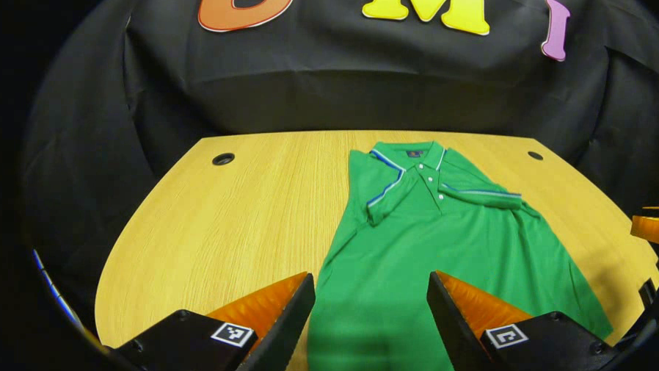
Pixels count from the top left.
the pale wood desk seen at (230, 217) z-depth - 29.9 centimeters
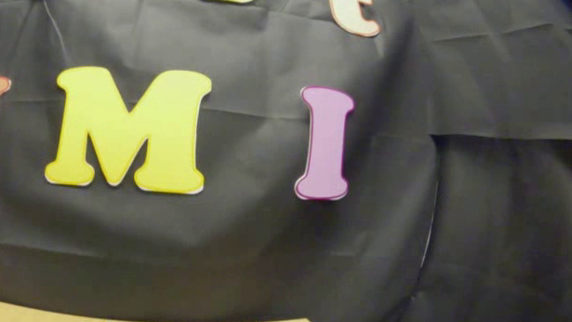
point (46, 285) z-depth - 44.3 centimeters
